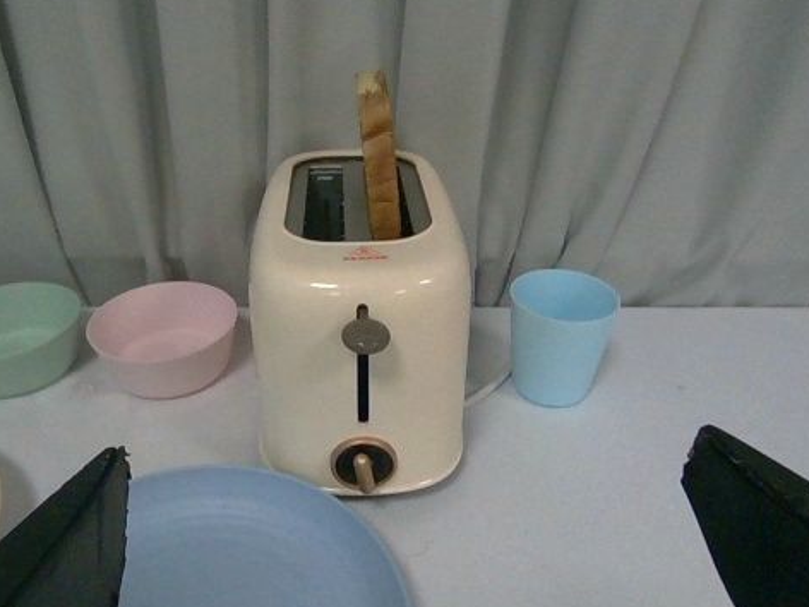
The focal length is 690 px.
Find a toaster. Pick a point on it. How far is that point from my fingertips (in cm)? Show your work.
Where the fingertips would meet: pixel (378, 451), depth ≈ 10.0 cm
Toaster: pixel (309, 333), depth ≈ 36.9 cm
Forward = object depth - fingertip depth = 36.9 - 10.0 = 26.9 cm
Right of the fingertips ≈ -1.6 cm
Down from the fingertips ≈ -0.3 cm
Straight-line distance = √(forward² + right² + down²) = √(26.9² + (-1.6)² + (-0.3)²) = 26.9 cm
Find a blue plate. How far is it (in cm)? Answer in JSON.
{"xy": [257, 583], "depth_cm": 37.8}
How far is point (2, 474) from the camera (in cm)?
46.3
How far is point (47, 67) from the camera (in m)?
0.518
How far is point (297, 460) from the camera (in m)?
0.415
